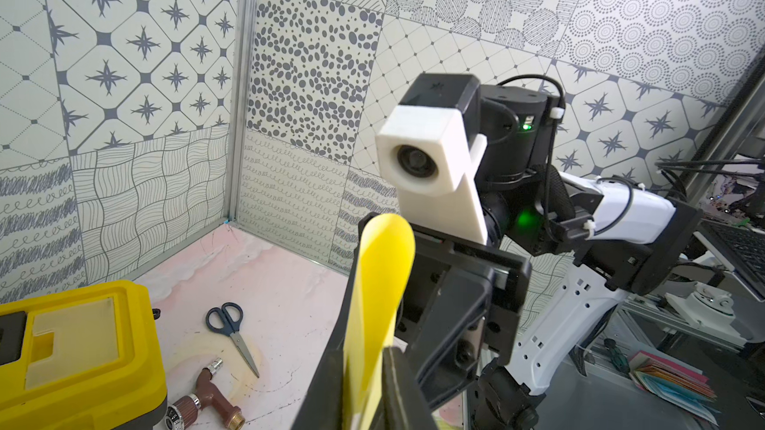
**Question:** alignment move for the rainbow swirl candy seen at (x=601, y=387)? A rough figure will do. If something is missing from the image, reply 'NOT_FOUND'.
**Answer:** NOT_FOUND

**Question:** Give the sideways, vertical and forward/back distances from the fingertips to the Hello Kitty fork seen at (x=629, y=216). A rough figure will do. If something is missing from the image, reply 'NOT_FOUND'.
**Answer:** NOT_FOUND

